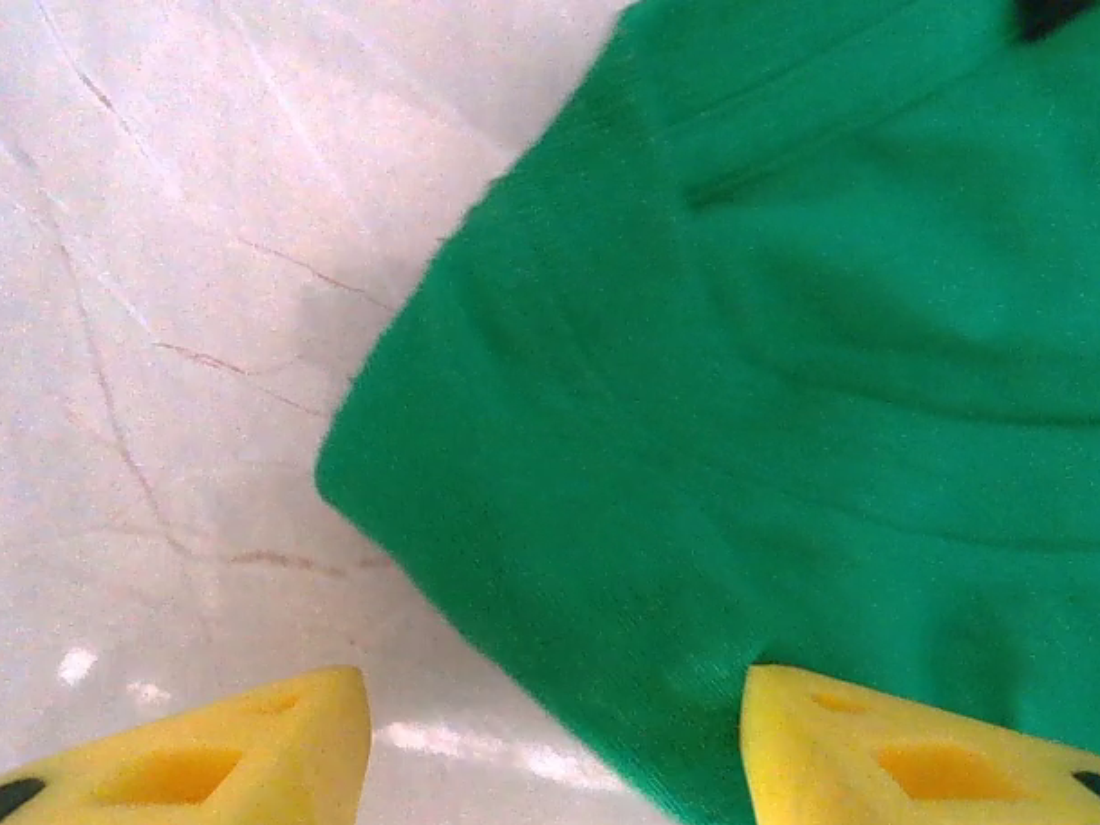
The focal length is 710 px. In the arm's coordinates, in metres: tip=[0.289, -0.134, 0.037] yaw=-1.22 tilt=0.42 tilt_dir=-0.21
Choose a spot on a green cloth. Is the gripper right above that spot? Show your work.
Green cloth: pixel (763, 378)
Going straight down, the gripper lands at: (539, 674)
Error right in the picture ~ 0.033 m
Error up in the picture ~ 0.042 m
Picture right, in the arm's axes = (cos(yaw), sin(yaw)) = (cos(-1.22), sin(-1.22)) = (0.344, -0.939)
Picture up, in the arm's axes = (-sin(yaw), cos(yaw)) = (0.939, 0.344)
Move = error right * picture right + error up * picture up = 0.033 * (0.344, -0.939) + 0.042 * (0.939, 0.344) = (0.051, -0.017) m
Goal = tip + move = (0.289, -0.134) + (0.051, -0.017) = (0.340, -0.151) m
Distance to move = sqrt(0.051**2 + (-0.017)**2) = 0.054 m
Lined up (within 0.02 m)? 0.054 >= 0.02, so no
